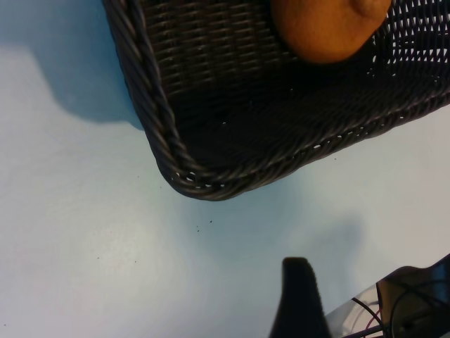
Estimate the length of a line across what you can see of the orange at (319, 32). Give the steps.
Physical size ≈ 5.9 cm
Edges: (278, 32), (374, 32)
Apparent size = 374 − 278 = 96 px
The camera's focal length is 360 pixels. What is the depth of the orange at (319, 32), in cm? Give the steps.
Distance from the camera = focal length × physical size / apparent size = 360 × 5.9 / 96 = 22.1 cm
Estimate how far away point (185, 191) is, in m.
0.16
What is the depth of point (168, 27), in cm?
20.8
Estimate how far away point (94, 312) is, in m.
0.22
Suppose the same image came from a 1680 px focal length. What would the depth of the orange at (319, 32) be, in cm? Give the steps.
Distance from the camera = focal length × physical size / apparent size = 1680 × 5.9 / 96 = 103.2 cm
